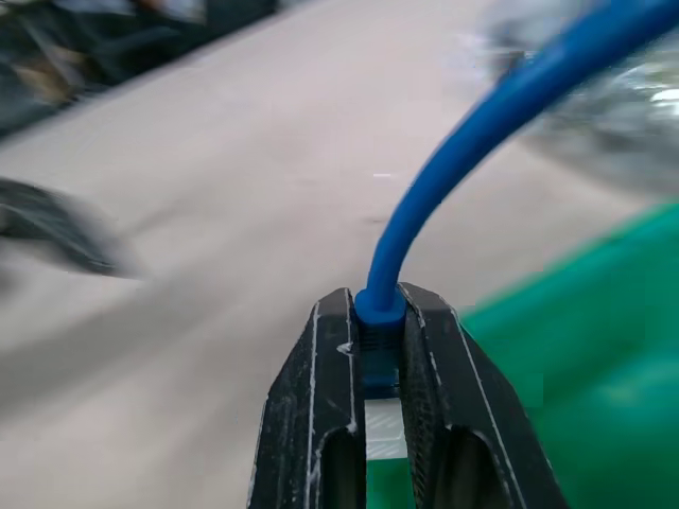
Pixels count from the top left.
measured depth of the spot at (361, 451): 6.0cm
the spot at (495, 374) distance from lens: 6.6cm
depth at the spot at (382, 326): 8.2cm
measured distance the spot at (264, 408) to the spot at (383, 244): 3.2cm
